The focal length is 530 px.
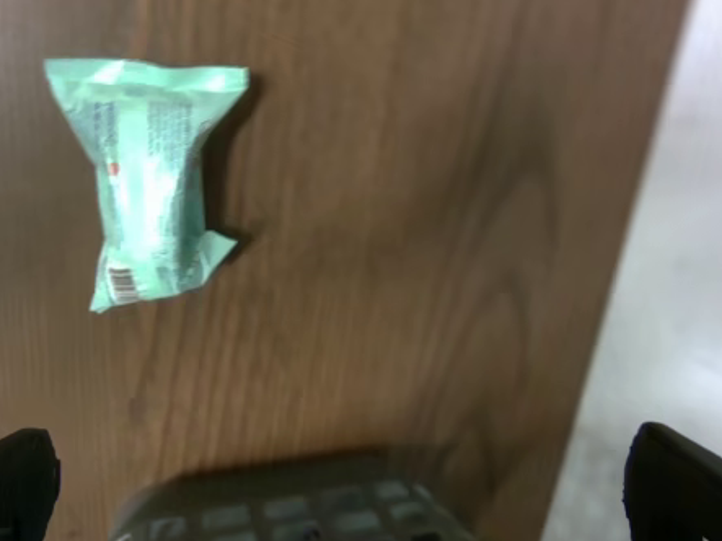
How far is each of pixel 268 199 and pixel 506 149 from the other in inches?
6.21

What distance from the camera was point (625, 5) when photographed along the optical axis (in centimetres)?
34.8

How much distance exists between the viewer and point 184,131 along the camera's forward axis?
0.228m

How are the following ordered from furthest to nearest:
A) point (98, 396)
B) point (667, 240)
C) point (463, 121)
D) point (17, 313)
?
point (667, 240) > point (463, 121) > point (98, 396) > point (17, 313)

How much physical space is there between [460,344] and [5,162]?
30.3 centimetres

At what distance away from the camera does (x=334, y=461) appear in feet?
1.216

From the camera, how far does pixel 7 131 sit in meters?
0.233

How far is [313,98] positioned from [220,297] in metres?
0.124

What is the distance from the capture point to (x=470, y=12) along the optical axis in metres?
0.308

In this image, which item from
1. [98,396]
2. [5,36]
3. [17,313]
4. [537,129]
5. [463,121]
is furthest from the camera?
[537,129]

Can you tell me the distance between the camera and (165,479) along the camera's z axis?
12.92 inches

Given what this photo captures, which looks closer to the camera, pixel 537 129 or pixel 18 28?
pixel 18 28

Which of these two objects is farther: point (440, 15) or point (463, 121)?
point (463, 121)

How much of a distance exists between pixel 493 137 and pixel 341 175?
0.103 m

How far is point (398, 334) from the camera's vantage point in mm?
363

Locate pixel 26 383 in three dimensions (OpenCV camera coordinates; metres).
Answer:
(-0.185, 0.063, 0.274)

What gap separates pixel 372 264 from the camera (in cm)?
33.7

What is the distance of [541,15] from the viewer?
1.073ft

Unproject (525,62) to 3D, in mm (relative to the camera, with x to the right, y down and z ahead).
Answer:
(99, -126, 333)

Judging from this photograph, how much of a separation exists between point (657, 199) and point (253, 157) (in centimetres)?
28.6

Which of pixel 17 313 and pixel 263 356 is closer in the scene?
pixel 17 313

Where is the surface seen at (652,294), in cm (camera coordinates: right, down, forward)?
(20.5, 1.7, 39.6)

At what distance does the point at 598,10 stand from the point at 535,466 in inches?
13.85
